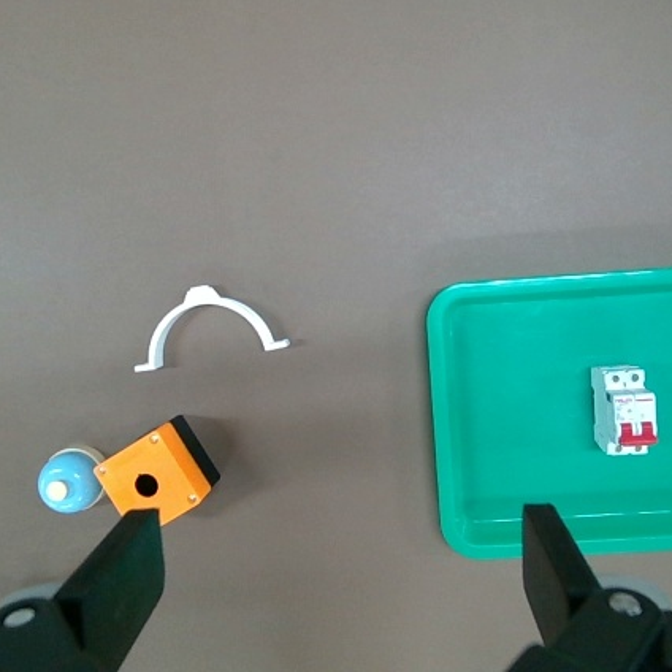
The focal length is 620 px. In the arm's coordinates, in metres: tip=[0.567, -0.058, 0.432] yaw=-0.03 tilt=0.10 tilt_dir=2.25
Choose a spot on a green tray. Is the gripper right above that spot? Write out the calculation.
Green tray: pixel (514, 346)
Going straight down, the gripper lands at: (398, 339)
Offset right in the picture ≈ 0.111 m
Offset up in the picture ≈ -0.008 m
Picture right, in the arm's axes = (cos(yaw), sin(yaw)) = (cos(-0.03), sin(-0.03)) = (1.000, -0.030)
Picture up, in the arm's axes = (-sin(yaw), cos(yaw)) = (0.030, 1.000)
Move = offset right × picture right + offset up × picture up = 0.111 × (1.000, -0.030) + (-0.008) × (0.030, 1.000) = (0.111, -0.011) m
Target = tip + move = (0.567, -0.058) + (0.111, -0.011) = (0.678, -0.069) m
Distance to move = √(0.111² + (-0.011)²) = 0.112 m
Lined up (within 0.02 m)? 0.112 ≥ 0.02, so no
